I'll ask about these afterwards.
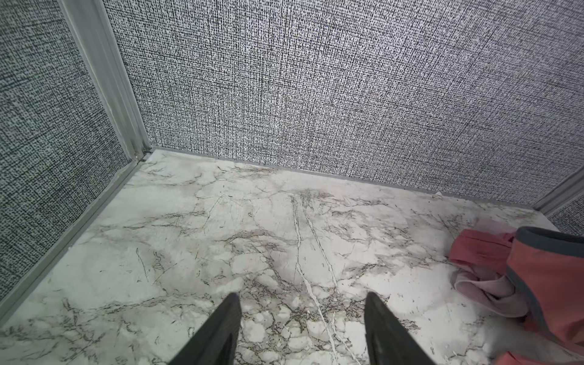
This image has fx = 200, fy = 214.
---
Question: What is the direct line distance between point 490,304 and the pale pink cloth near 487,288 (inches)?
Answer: 1.3 in

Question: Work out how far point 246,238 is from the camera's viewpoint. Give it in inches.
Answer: 14.6 in

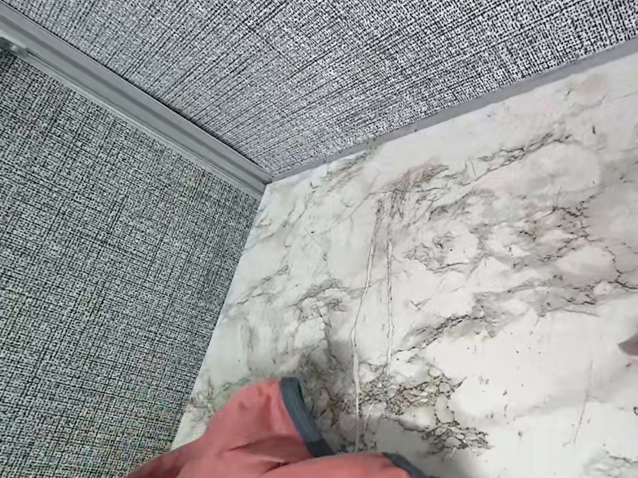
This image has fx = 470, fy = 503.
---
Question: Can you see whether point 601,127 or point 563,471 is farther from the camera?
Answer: point 601,127

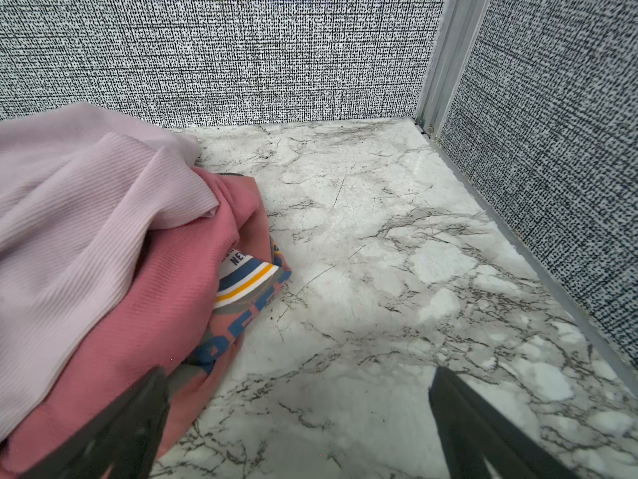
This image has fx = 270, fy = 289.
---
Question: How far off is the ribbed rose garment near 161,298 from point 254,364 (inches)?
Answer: 3.2 in

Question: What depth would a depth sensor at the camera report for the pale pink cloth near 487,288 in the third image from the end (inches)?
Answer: 14.0 in

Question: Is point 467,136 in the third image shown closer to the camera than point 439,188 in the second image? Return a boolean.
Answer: true

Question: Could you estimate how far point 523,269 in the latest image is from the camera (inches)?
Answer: 9.4 in

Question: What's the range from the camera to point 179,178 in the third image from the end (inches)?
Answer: 17.1 in

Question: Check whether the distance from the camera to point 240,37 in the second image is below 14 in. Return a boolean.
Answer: false

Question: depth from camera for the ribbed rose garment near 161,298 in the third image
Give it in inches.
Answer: 4.7 in

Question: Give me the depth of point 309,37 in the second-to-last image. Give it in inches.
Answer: 22.7 in

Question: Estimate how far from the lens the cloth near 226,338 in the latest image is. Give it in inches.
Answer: 5.9 in

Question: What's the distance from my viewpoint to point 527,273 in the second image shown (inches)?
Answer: 13.9 in

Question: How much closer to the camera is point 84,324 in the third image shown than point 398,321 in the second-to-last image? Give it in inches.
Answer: 13.7 in

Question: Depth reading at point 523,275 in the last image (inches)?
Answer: 9.3 in

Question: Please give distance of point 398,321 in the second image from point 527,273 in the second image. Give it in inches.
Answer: 5.7 in

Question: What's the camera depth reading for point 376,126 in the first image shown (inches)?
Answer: 19.8 in

